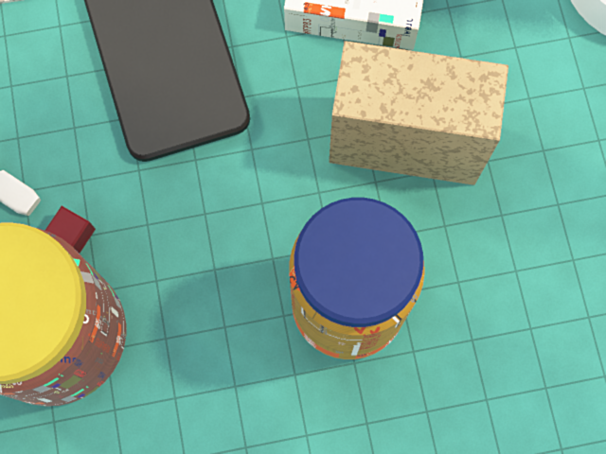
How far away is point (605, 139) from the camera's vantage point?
1.853 ft

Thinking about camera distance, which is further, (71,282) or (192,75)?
(192,75)

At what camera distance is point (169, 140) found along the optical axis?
0.554 metres

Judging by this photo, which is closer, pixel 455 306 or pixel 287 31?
pixel 455 306

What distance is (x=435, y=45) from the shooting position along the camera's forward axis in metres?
0.580

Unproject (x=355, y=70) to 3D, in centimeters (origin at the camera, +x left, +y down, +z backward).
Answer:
(-2.7, -7.9, -49.4)

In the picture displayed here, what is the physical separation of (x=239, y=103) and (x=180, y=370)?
0.154m

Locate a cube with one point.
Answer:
(71,228)

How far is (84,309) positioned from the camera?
44.6 cm

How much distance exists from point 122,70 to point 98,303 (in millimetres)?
165

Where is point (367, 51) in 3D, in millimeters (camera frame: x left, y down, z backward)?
(-33, -89, -497)

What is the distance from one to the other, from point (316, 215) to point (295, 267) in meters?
0.025

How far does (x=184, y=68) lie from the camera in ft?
1.855

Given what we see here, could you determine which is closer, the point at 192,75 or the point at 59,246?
the point at 59,246

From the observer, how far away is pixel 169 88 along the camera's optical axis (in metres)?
0.562

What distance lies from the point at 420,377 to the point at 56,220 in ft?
0.710

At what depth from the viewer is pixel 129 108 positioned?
1.835ft

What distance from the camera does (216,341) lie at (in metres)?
0.536
